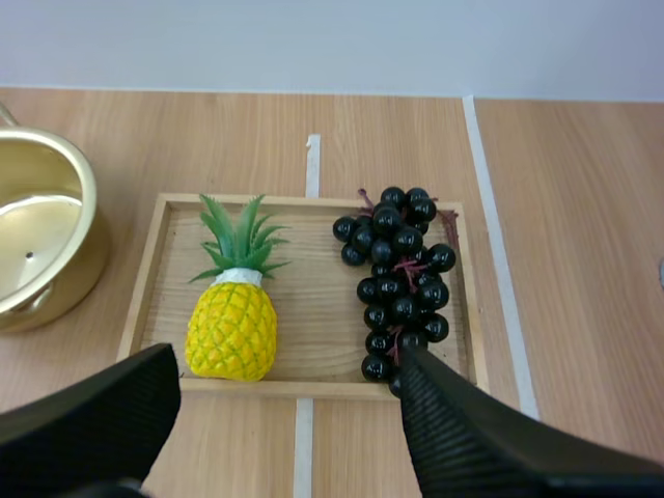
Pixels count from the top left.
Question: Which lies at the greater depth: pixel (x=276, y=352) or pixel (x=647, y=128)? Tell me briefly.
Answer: Pixel (x=647, y=128) lies farther out.

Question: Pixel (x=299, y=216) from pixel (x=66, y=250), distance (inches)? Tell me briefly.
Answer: Approximately 6.8 in.

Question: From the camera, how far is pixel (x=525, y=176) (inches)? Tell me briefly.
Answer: 15.2 in or so.

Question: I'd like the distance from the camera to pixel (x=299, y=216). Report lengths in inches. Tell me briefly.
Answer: Looks like 13.8 in.

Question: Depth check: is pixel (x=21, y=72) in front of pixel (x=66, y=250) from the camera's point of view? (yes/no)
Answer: no

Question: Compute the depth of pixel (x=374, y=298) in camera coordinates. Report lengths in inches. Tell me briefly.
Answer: Around 11.7 in.

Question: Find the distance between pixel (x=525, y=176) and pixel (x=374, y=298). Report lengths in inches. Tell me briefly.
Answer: Roughly 8.2 in.

